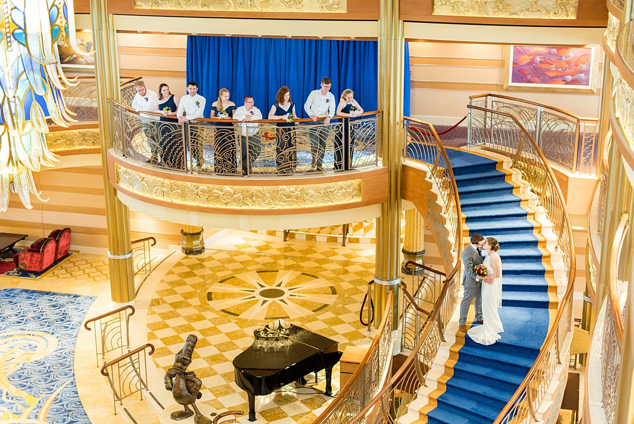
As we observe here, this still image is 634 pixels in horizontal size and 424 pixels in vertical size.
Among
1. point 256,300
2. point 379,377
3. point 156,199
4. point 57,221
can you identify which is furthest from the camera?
point 57,221

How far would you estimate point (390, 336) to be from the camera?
370 inches

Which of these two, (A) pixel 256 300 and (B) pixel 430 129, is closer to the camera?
(B) pixel 430 129

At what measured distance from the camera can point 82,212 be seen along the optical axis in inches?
644

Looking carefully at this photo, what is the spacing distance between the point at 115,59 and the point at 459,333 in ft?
24.1

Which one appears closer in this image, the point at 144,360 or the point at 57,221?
the point at 144,360

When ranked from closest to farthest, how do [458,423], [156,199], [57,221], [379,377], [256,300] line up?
1. [458,423]
2. [379,377]
3. [156,199]
4. [256,300]
5. [57,221]

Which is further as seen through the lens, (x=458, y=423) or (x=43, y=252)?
(x=43, y=252)

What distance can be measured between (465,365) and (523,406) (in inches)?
45.7

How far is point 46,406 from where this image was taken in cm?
988

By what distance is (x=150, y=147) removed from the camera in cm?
1084

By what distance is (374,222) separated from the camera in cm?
1648

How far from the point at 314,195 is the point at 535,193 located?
3.54 metres

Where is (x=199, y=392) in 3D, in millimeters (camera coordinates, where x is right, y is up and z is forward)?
(-1681, -2588, 9664)

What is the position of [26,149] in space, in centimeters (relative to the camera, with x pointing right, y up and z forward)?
(-157, 33, 363)

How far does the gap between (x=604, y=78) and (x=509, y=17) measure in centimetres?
162

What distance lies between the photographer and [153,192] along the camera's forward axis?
35.5 ft

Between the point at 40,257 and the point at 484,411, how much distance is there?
35.7 feet

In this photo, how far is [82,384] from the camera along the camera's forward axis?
1047 cm

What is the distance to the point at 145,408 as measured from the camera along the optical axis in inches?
387

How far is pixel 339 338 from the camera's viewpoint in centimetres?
1189

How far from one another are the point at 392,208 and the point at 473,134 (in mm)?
2438

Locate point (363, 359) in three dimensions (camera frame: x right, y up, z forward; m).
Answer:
(0.56, -1.79, 8.17)
